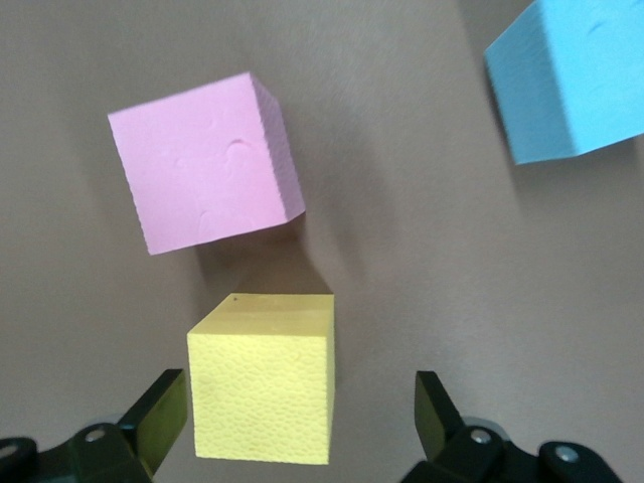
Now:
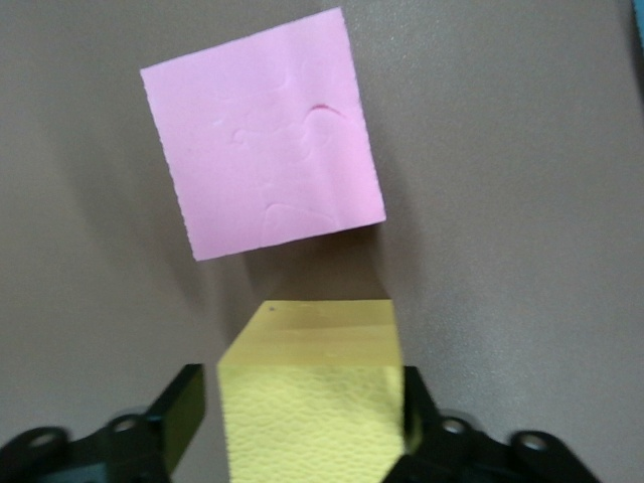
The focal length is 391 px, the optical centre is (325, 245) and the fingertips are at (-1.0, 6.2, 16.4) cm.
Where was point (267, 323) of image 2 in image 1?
[229, 308]
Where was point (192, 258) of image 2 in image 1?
[148, 253]
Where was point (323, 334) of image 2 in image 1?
[271, 315]
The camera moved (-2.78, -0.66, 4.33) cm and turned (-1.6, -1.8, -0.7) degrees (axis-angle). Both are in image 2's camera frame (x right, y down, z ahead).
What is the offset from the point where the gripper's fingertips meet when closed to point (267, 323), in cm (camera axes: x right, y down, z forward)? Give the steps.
In image 1: (229, 308)
Lens distortion: small
Corrected for the turn = (229, 308) rotated by (1.6, 1.8, 0.7) degrees = (242, 295)
Disparity in y = 295 − 323 = -28 px
Pixels from centre = 295 − 245 = 50 px
Depth = (focal length × move down − pixels from centre × move ahead) ÷ disparity = (391 × (-0.66) − 50 × 4.33) ÷ (-28) = (-258.06 − 216.5) ÷ (-28) = -474.56 ÷ (-28) = 16.9 cm
Right of the camera = (x − centre x) × depth ÷ focal length = (267 − 325) × 16.9 ÷ 391 = -2.5 cm
Down from the camera = (y − centre y) × depth ÷ focal length = (323 − 245) × 16.9 ÷ 391 = 3.4 cm
From the fingertips = (right, down, depth) − fingertips = (-2.5, 3.4, 16.9) − (-1.0, 6.2, 16.4) = (-1.5, -2.8, 0.5) cm
Between the fingers? no
